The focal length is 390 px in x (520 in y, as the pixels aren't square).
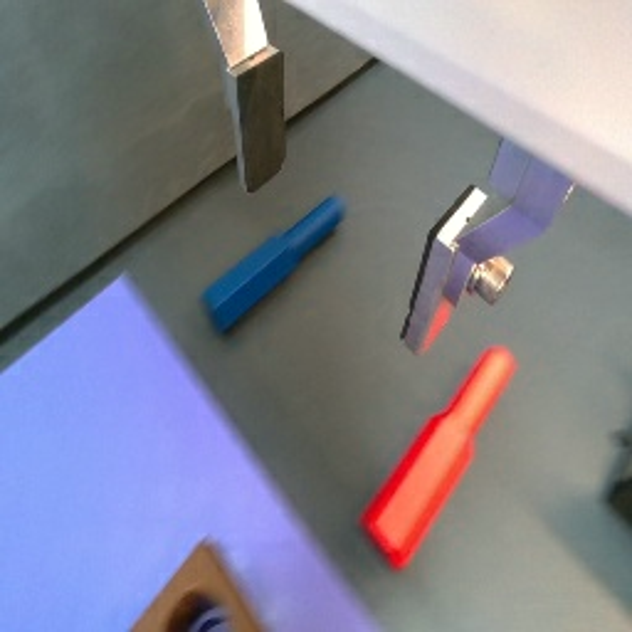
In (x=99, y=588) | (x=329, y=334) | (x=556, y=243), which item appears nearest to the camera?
(x=99, y=588)

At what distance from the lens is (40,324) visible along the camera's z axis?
228mm

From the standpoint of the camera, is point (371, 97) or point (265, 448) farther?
point (371, 97)

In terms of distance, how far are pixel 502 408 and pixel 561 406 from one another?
0.03 m

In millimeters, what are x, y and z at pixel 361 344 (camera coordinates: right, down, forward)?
(31, 11, 224)

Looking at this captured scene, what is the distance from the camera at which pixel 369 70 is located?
0.35 meters

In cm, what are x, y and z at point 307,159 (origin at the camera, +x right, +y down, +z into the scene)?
(-0.1, -9.2, 29.7)

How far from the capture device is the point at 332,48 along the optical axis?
0.32 metres

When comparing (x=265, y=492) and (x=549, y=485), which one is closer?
(x=265, y=492)

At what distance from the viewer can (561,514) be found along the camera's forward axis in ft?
0.60

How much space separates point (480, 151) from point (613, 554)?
0.720ft

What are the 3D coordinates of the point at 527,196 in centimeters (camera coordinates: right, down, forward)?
(5.1, -2.1, 8.9)

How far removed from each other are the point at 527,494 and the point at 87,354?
0.677 ft

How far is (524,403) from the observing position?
208 mm

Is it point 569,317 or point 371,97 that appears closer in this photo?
point 569,317

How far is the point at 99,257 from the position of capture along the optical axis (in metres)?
0.25

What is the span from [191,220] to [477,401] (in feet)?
0.65

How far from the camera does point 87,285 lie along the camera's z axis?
24.1cm

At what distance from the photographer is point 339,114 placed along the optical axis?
32.2 centimetres

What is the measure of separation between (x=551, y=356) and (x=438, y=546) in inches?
4.38

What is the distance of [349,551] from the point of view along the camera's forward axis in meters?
0.17

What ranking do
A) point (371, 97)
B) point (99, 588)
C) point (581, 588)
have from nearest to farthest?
point (99, 588) → point (581, 588) → point (371, 97)

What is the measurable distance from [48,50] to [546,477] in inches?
12.70
